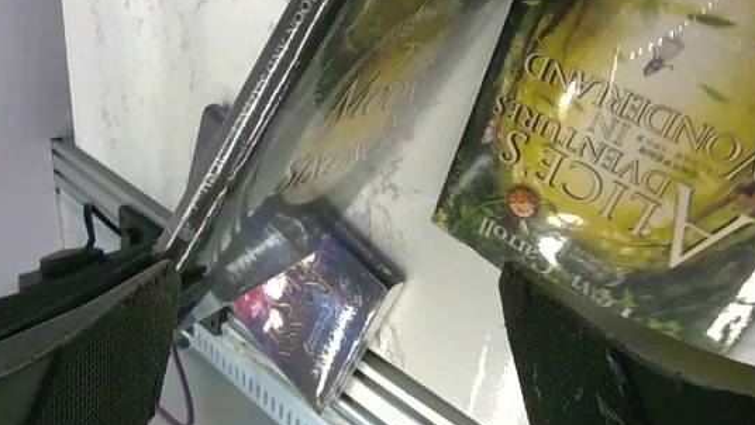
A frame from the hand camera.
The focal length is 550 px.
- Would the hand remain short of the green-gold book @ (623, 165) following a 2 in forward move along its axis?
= yes
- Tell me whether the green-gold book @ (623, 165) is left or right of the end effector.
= right
